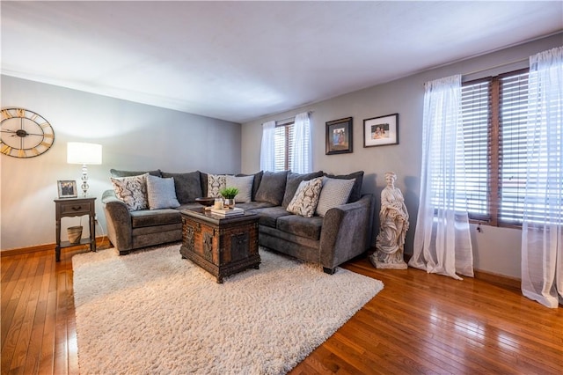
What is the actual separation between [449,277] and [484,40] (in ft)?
7.33

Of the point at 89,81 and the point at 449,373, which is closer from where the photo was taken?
the point at 449,373

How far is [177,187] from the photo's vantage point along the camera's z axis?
3.79m

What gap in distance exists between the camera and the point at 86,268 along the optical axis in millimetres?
2402

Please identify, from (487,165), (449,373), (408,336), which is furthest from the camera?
(487,165)

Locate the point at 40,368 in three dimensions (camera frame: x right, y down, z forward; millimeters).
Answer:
(-1251, 940, 1204)

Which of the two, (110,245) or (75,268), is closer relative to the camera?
(75,268)

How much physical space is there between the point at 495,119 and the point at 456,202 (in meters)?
0.86

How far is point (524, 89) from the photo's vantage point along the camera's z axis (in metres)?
2.09

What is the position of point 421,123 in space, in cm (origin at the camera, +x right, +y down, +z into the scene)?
(162, -74, 268)

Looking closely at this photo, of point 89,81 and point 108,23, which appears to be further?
point 89,81

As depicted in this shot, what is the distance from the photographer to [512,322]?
1621mm

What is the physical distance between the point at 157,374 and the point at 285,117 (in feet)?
12.9

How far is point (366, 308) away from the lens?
5.82ft

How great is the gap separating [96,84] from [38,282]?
95.6 inches

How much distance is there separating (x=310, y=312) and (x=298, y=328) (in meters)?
0.20

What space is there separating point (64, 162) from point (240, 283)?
3087 mm

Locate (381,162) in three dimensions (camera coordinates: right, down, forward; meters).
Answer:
(1.31, -0.33, 3.04)

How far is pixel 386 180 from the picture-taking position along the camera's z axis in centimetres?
269

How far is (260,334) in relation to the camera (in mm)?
1443

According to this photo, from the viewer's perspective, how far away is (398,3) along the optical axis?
5.28 feet

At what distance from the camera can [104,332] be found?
145 cm

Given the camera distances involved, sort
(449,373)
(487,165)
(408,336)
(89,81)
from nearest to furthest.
(449,373) < (408,336) < (487,165) < (89,81)
